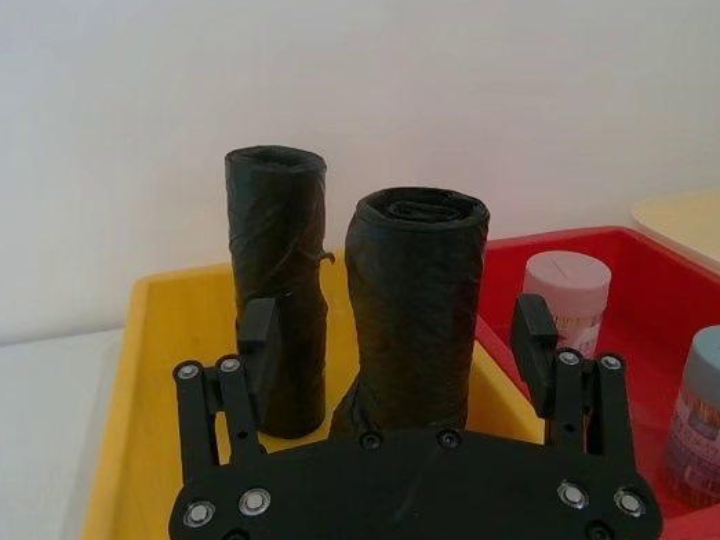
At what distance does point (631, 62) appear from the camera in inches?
19.03

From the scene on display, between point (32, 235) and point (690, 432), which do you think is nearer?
point (690, 432)

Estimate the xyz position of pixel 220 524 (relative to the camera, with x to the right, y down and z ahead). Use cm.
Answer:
(-2.8, 5.2, 11.1)

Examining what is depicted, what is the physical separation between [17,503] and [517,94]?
45.1 centimetres

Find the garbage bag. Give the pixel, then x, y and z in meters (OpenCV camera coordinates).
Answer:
[415, 253], at (0.020, -0.006, 0.193)

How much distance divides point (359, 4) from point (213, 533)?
370mm

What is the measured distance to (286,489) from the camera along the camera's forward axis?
0.117 metres

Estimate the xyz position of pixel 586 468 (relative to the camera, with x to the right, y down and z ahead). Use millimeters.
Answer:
(49, 43, 115)

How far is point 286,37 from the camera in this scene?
0.379 meters

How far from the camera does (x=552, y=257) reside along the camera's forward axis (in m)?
0.361

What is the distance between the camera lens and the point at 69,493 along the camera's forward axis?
11.90 inches

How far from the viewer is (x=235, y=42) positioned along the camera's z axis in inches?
14.52

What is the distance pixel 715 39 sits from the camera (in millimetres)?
499

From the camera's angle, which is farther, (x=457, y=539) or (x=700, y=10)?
(x=700, y=10)

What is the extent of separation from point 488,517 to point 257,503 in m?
0.048

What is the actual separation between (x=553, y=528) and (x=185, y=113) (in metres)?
0.349

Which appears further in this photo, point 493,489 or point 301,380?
point 301,380

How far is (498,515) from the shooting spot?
0.109m
